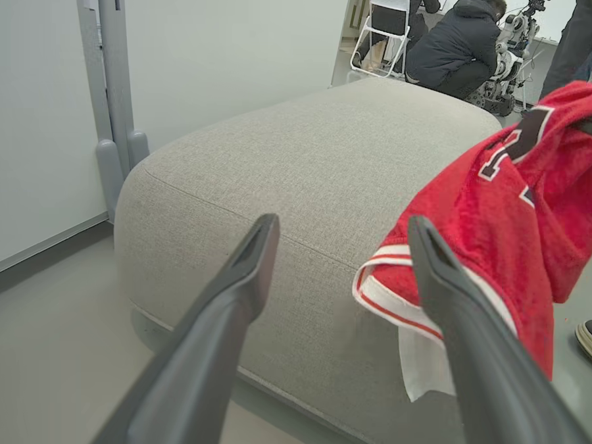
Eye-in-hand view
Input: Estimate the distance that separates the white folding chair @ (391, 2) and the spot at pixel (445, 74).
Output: 1.007 metres
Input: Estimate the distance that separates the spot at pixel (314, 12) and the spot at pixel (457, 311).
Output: 1.199 metres
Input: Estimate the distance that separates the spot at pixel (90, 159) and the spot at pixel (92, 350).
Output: 0.341 metres
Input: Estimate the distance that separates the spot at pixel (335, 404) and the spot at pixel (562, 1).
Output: 3.162 metres
